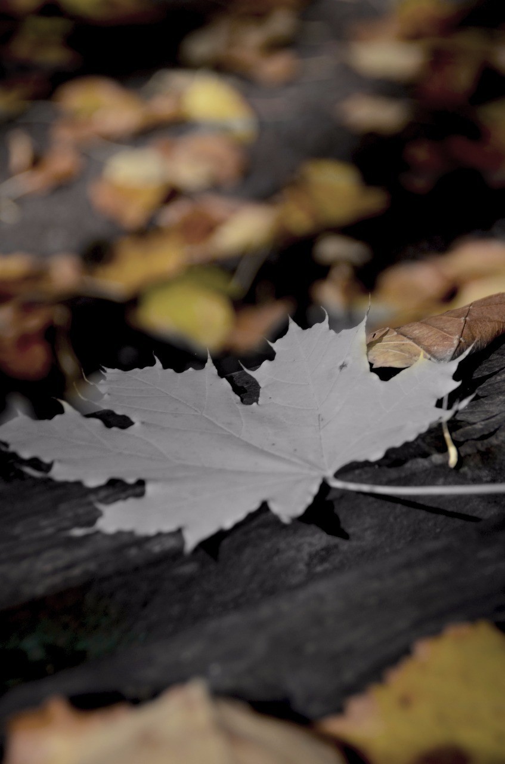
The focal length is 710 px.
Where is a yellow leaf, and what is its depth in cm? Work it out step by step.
Pixel: (327, 197)
Edge pixels: (280, 205), (381, 188)
Size in pixels = √((381 − 280)² + (205 − 188)²) = 102 px
True size ≈ 5.0 cm
Distance = focal length × true size ÷ size in pixels = 710 × 5.0 ÷ 102 = 34.8 cm
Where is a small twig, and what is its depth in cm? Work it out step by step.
Pixel: (449, 439)
Edge pixels: (444, 396), (453, 468)
Size in pixels = √((453 − 444)² + (468 − 396)²) = 73 px
True size ≈ 1.9 cm
Distance = focal length × true size ÷ size in pixels = 710 × 1.9 ÷ 73 = 18.5 cm
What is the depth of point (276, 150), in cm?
41.5
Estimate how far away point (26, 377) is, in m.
0.300
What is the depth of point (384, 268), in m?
0.331
